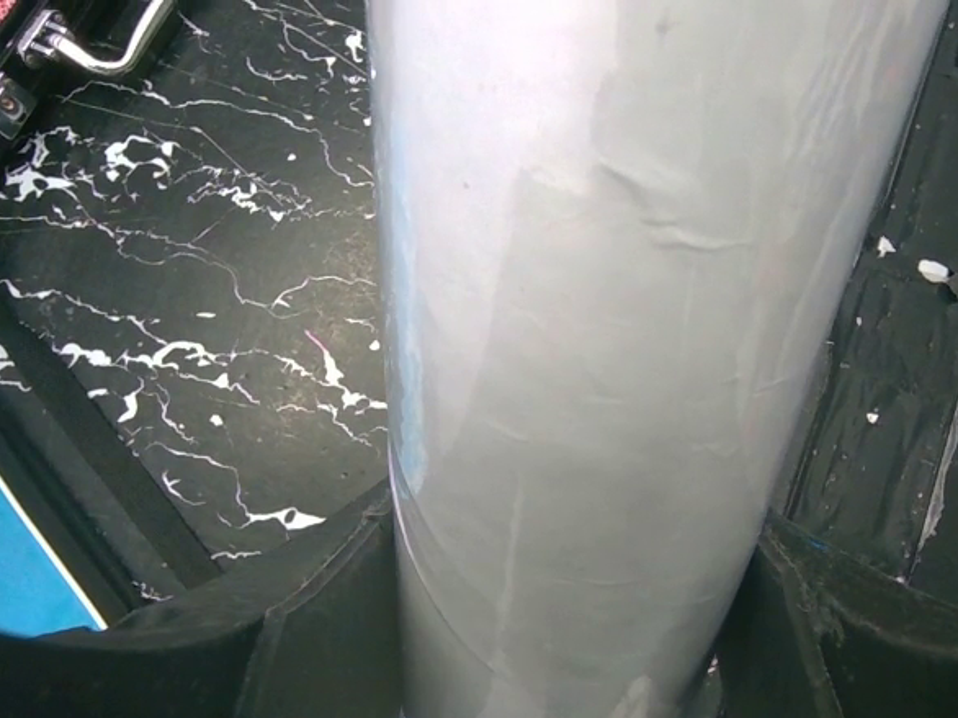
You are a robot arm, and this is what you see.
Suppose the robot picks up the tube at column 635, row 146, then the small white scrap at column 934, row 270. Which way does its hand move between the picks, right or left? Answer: right
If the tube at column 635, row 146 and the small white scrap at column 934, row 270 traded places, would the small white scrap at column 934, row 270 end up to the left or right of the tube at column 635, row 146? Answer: left
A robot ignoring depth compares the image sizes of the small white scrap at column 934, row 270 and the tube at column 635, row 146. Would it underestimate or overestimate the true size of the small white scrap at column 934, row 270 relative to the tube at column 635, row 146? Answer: underestimate
